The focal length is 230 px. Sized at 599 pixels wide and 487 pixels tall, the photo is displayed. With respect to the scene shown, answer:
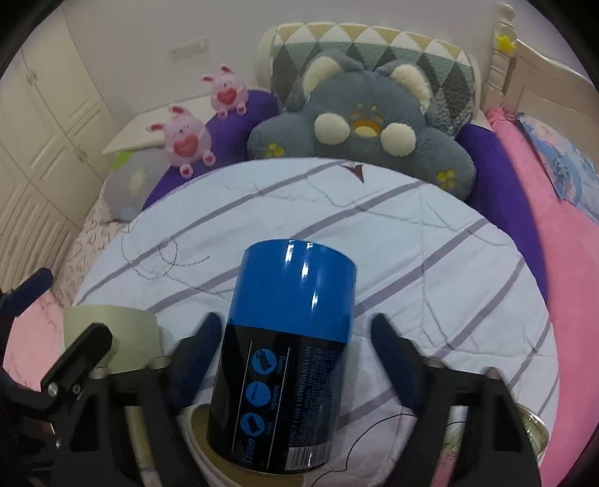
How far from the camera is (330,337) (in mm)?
91

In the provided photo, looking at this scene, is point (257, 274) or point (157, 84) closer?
point (257, 274)

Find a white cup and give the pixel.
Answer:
(210, 450)

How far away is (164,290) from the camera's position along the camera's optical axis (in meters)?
0.169

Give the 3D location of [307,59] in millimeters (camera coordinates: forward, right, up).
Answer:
(512, 36, 592)

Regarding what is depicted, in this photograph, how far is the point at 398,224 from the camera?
0.170 meters

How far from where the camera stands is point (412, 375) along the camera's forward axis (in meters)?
0.066

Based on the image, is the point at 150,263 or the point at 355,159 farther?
the point at 355,159

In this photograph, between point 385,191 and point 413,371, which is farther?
point 385,191

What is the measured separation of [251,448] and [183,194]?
0.231 metres

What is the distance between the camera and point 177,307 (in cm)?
16.0

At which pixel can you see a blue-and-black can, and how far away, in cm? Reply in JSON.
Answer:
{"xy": [285, 356], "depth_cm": 8.3}

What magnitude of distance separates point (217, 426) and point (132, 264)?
180mm

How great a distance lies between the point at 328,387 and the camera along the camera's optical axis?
8.5cm

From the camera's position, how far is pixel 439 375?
6.2 cm

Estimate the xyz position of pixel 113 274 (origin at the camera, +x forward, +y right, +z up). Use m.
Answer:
(0.183, -0.187, -0.019)

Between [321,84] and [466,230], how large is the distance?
0.565m

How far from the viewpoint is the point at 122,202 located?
75.4 centimetres

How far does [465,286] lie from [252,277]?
0.498ft
